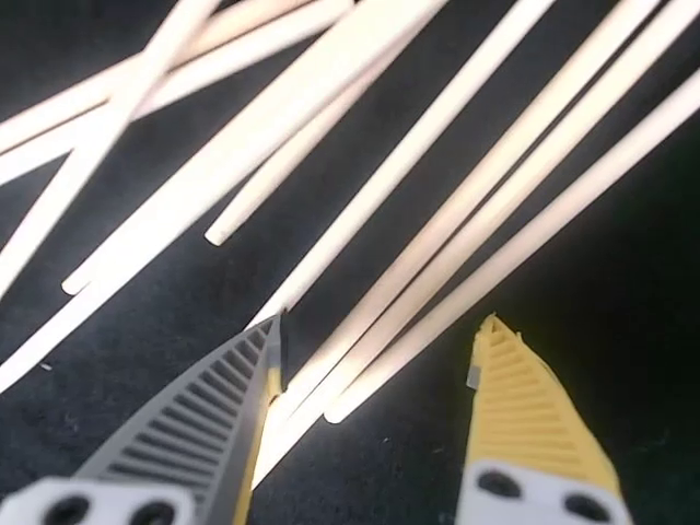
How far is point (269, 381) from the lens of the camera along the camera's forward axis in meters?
0.116

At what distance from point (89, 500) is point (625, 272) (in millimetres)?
115

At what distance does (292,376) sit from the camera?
136mm

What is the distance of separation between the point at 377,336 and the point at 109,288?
75mm

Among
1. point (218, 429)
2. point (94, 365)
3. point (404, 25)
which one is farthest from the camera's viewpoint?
point (94, 365)

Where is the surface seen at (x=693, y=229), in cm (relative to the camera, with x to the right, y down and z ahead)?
(8.0, -0.6, 11.1)

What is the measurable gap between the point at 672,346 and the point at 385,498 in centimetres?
8.3

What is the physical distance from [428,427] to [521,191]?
6.5 cm

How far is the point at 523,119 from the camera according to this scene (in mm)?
112

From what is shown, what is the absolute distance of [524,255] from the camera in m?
0.118

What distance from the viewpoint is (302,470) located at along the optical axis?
141 mm

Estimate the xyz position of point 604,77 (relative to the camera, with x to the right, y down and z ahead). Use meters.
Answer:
(0.058, -0.039, 0.108)

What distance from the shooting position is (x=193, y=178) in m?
0.127

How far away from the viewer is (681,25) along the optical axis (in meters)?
0.103

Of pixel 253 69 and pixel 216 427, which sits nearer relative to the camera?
pixel 216 427

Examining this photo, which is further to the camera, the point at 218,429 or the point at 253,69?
the point at 253,69

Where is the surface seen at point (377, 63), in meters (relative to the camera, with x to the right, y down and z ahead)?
(0.009, -0.044, 0.114)

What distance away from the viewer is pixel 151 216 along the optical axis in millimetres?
131

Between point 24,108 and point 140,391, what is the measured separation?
0.082 m

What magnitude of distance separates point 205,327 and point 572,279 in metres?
0.094

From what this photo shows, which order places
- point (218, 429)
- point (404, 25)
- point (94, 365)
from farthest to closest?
point (94, 365) → point (404, 25) → point (218, 429)

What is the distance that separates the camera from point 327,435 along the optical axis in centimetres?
13.7
